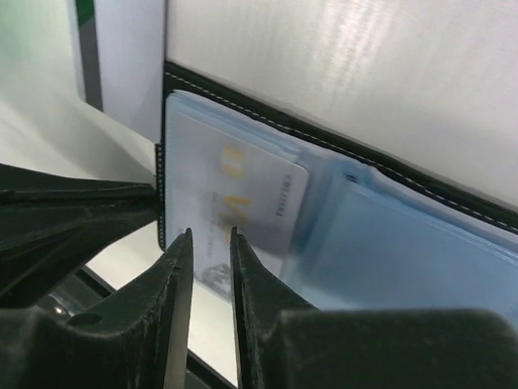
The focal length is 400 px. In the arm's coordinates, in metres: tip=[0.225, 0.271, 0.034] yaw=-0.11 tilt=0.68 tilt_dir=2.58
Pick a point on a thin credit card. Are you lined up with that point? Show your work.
Thin credit card: pixel (226, 182)
Going straight down, the gripper lands at: (227, 227)
Gap right in the image ≈ 0.000 m
Gap up in the image ≈ 0.021 m
Image right, in the arm's axes = (cos(yaw), sin(yaw)) = (cos(-0.11), sin(-0.11)) = (0.994, -0.110)
Image up, in the arm's axes = (-sin(yaw), cos(yaw)) = (0.110, 0.994)
Move = gap right * image right + gap up * image up = 0.000 * (0.994, -0.110) + 0.021 * (0.110, 0.994) = (0.002, 0.021) m
New position = tip + move = (0.225, 0.271) + (0.002, 0.021) = (0.227, 0.292) m
Distance to move = sqrt(0.002^2 + 0.021^2) = 0.021 m
Lined up (within 0.02 m)? 0.021 >= 0.02, so no
